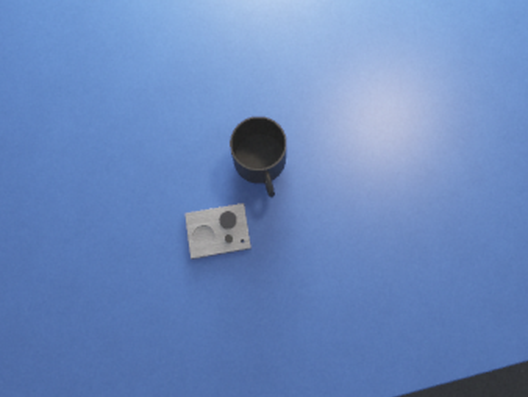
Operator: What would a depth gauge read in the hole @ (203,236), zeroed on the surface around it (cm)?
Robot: 0.6
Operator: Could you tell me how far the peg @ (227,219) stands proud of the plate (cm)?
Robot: 0.6
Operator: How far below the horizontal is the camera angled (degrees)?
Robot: 77
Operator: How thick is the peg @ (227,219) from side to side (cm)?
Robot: 2.9
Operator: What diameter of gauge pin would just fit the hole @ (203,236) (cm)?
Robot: 3.6
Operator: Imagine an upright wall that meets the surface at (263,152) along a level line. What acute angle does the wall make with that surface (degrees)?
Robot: 90
